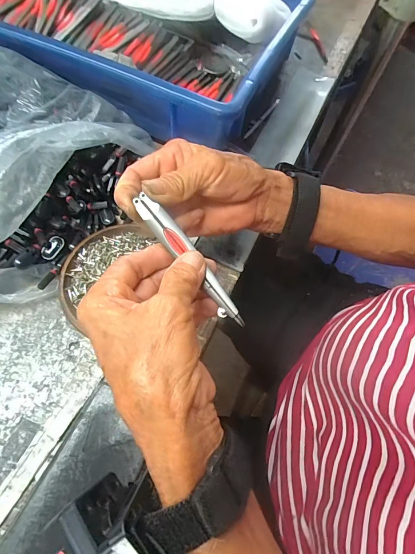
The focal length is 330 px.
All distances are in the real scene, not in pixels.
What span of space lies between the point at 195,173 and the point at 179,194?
0.018 m

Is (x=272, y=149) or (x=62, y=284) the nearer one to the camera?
(x=62, y=284)

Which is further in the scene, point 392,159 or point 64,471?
point 392,159

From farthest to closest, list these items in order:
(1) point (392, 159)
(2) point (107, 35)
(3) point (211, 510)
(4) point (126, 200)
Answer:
(1) point (392, 159) → (2) point (107, 35) → (4) point (126, 200) → (3) point (211, 510)

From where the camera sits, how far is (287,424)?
29.6 cm

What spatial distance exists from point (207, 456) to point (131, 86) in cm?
32.8

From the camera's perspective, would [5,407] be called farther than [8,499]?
Yes

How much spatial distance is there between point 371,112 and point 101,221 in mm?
1485

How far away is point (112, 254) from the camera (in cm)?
29.0

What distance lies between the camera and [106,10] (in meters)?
0.381

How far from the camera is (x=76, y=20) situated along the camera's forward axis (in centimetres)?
36.6

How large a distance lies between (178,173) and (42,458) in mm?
223

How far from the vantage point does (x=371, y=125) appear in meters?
1.377

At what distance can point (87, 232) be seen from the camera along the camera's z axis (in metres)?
0.315

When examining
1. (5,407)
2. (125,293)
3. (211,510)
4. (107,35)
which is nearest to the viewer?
(211,510)

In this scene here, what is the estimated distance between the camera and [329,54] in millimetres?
489

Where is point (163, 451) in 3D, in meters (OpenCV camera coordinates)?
(-0.018, 0.072, 0.135)

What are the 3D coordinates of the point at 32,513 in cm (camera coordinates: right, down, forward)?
(-11.3, 15.2, 21.2)

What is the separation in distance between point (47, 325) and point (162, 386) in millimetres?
183

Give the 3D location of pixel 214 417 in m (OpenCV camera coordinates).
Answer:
(0.003, 0.068, 0.160)

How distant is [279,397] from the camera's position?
327mm

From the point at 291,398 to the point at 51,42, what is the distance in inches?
16.12

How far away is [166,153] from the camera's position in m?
0.239
